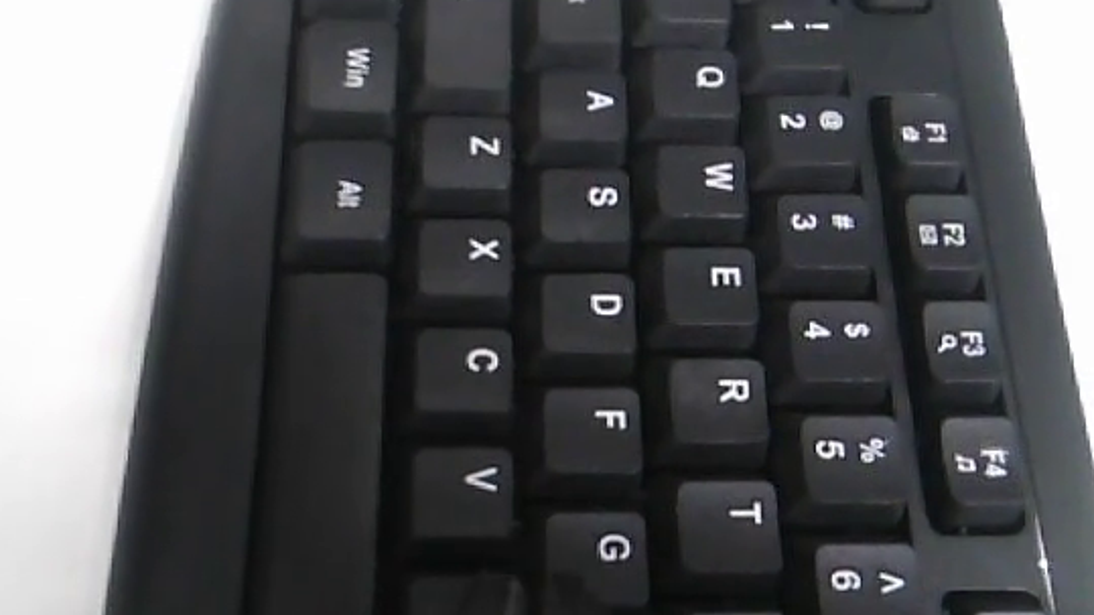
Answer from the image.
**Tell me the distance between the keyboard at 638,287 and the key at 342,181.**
50 mm

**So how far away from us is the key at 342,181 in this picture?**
160 mm

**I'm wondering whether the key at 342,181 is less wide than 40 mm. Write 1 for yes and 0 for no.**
1

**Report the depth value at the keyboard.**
158 mm

